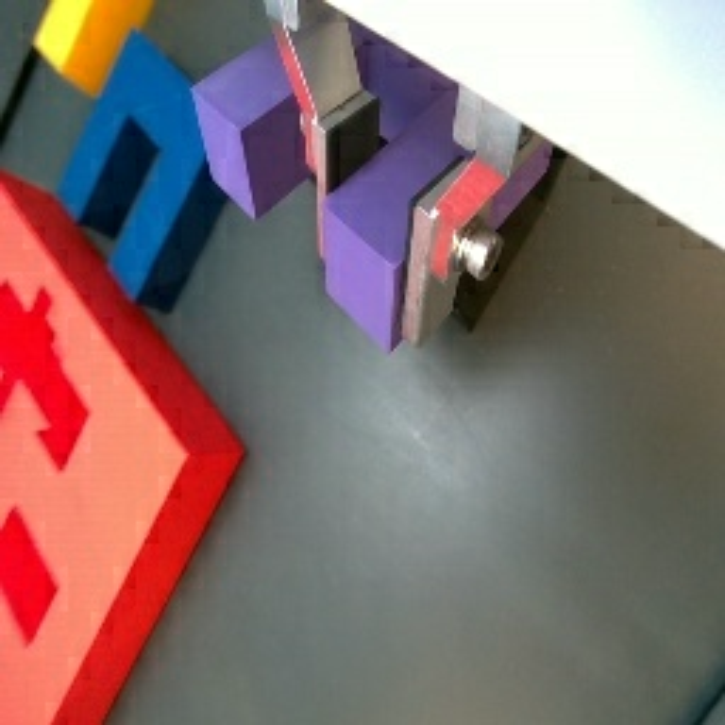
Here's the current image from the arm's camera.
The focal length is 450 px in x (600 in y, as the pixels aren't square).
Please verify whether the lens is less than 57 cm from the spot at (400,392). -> yes
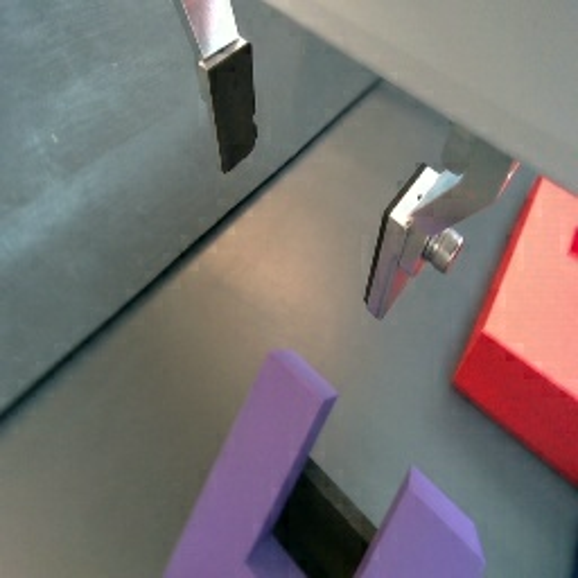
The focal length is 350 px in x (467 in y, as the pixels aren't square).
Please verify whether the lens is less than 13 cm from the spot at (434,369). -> no
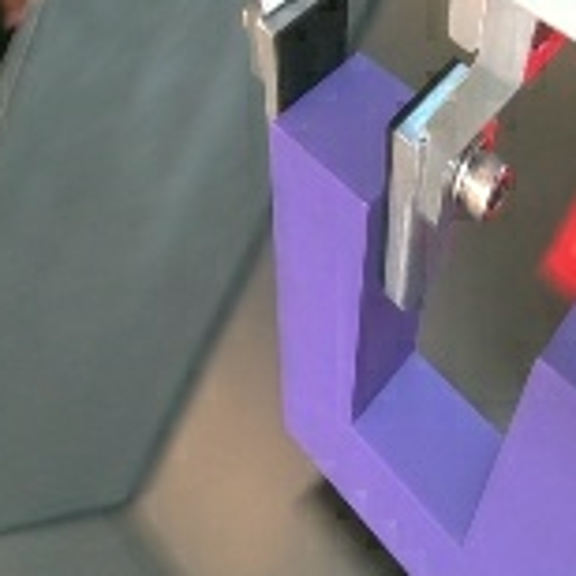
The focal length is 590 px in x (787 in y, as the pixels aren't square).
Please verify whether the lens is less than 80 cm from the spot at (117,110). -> yes
